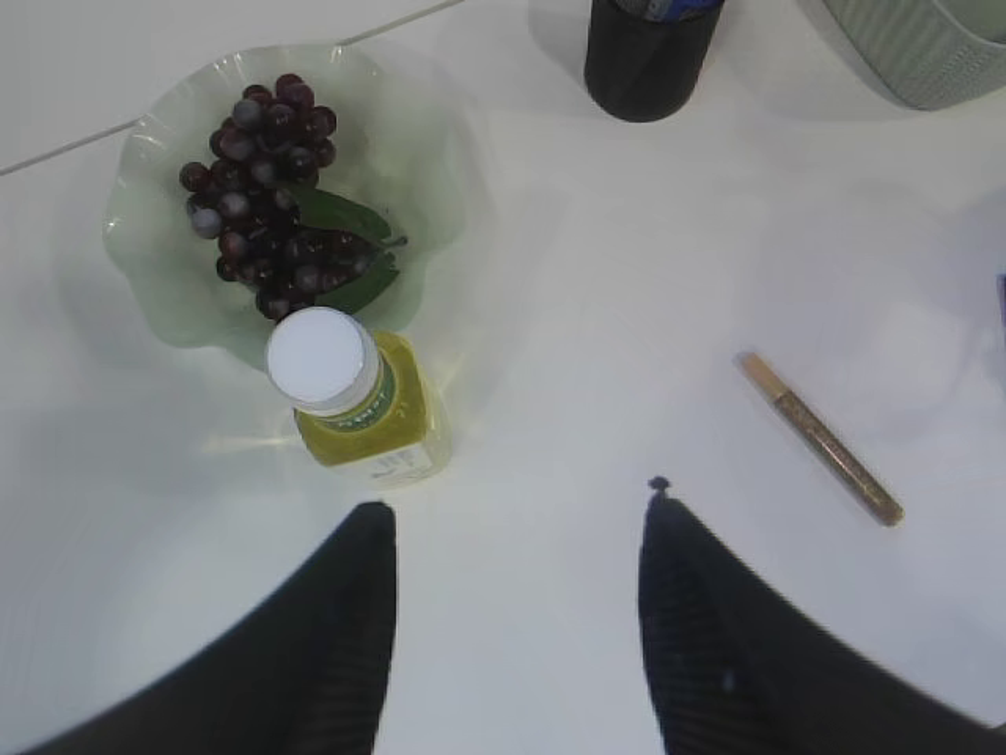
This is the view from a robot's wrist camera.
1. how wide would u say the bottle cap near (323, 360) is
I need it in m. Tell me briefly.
The bottle cap near (323, 360): about 0.044 meters.
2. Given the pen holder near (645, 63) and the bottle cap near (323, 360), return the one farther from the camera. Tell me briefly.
The pen holder is more distant.
